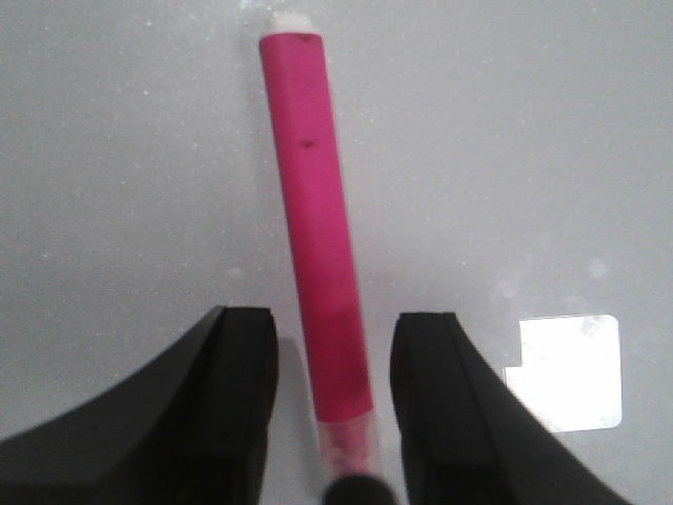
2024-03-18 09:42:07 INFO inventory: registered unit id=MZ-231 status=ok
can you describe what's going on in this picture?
a long, thin pink stick-like object with pale ends lies on a plain grey surface, running down toward the gap between two dark gripper fingers. there's also a white, squarish patch over on the right.
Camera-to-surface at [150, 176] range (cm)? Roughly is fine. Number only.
14
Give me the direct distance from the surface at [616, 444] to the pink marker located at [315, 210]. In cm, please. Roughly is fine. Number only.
10
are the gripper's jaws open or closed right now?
they're open, with a clear gap between the two black fingers.
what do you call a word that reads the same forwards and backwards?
a palindrome
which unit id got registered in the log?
the registered unit id is MZ-231.
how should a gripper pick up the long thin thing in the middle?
close the fingers gently on its two long sides near the middle, then lift it straight up.
